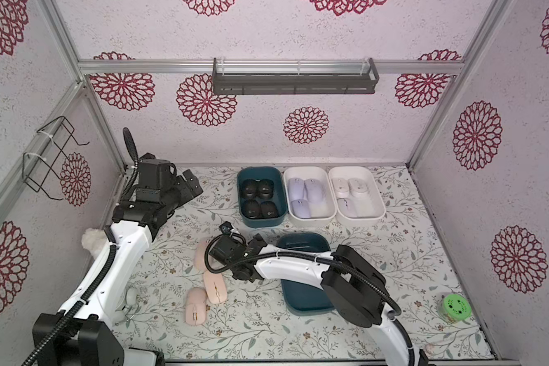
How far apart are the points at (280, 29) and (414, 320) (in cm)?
90.4
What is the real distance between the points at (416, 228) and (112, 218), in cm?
95.6
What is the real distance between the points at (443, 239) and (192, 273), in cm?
86.7
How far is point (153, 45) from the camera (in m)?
0.913
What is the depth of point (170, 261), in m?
0.974
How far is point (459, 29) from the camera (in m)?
0.879
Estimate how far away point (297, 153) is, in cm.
125.0
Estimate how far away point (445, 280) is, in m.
0.932
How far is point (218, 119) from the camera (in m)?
1.116
